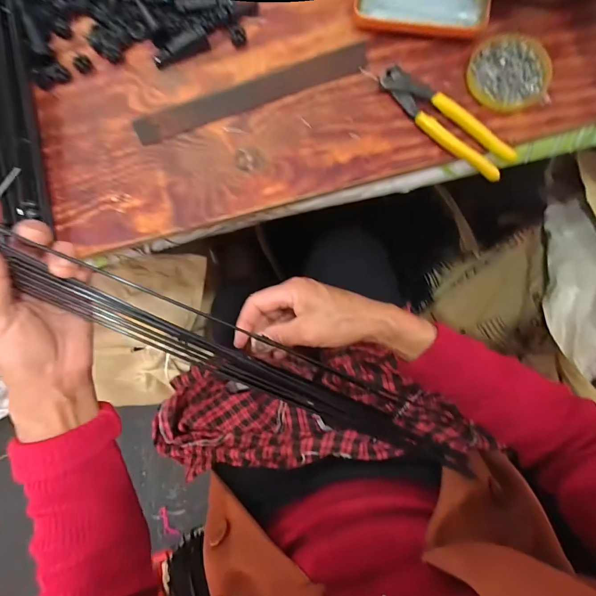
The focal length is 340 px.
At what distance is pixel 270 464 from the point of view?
1.500 feet

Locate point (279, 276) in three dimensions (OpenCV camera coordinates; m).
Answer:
(-0.059, -0.068, 1.077)

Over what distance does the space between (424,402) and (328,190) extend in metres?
0.28

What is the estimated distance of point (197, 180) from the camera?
0.38 metres

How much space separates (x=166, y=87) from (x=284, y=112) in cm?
14.2

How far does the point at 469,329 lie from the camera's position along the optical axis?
37.23 inches

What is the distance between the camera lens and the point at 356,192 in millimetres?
387

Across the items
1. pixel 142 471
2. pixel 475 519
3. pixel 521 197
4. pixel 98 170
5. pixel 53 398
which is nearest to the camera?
pixel 53 398

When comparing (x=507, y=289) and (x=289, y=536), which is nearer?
(x=289, y=536)

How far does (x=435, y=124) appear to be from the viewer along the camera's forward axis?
1.200ft

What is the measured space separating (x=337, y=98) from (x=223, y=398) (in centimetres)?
38.5

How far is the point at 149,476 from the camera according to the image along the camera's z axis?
1079 millimetres

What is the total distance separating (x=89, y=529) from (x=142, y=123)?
39.1 centimetres

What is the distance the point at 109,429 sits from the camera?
0.978 feet

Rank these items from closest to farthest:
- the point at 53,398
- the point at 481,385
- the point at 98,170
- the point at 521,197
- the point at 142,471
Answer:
the point at 53,398, the point at 481,385, the point at 98,170, the point at 521,197, the point at 142,471

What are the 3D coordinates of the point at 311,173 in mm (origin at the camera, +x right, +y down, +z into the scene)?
(14, -136, 375)

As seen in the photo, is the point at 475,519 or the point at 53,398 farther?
the point at 475,519

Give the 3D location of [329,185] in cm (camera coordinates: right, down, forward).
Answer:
(3.4, -12.2, 37.4)

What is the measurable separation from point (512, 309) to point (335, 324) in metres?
0.72

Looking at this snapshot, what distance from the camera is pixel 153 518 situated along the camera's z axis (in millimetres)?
1019

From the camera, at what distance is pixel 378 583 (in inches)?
10.87

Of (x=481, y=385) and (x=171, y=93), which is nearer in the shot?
(x=481, y=385)

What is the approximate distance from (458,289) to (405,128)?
0.68 meters
